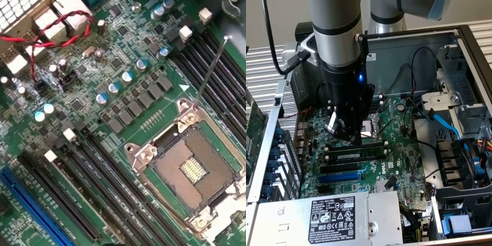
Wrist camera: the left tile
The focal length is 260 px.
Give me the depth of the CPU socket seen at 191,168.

214 mm.

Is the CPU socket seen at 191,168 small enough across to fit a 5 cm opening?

No.

